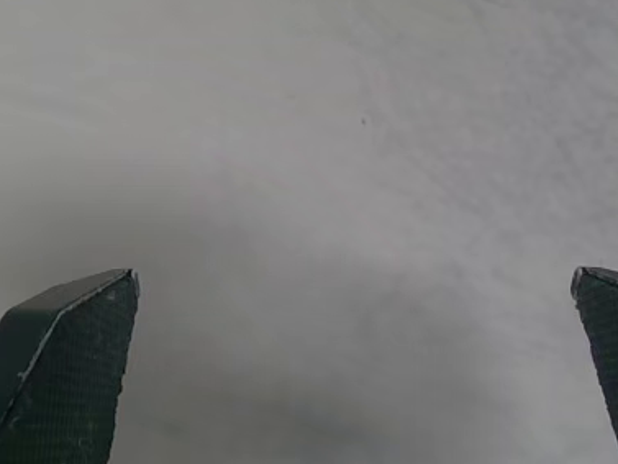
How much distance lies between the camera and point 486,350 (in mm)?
146

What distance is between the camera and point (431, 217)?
0.166 metres

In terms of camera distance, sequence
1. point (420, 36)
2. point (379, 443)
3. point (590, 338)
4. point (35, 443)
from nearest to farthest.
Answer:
point (35, 443) < point (590, 338) < point (379, 443) < point (420, 36)

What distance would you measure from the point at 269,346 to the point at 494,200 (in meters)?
0.071

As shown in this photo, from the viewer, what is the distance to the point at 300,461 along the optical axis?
0.429ft

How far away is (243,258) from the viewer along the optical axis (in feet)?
0.522

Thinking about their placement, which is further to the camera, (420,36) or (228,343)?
(420,36)

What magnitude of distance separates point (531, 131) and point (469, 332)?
0.224 feet

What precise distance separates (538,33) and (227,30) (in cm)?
10.1

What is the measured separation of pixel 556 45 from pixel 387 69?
57 millimetres

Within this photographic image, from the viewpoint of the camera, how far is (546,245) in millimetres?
164

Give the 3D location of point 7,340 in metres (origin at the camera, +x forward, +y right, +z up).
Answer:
(0.071, -0.034, -0.012)

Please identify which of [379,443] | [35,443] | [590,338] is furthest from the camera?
[379,443]

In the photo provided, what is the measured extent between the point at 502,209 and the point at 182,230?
0.271ft

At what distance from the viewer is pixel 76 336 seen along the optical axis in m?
0.079

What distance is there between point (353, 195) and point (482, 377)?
56 millimetres

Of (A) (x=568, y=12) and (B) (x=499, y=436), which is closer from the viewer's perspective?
(B) (x=499, y=436)

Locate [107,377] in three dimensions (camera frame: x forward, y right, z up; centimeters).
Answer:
(9.0, -2.8, -2.1)

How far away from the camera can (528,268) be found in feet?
0.524

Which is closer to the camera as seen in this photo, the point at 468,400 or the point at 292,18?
the point at 468,400

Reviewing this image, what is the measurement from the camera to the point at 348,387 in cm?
14.0

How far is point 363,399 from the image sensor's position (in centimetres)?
13.8

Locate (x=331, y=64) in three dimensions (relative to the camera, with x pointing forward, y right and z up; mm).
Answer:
(198, 7, 51)
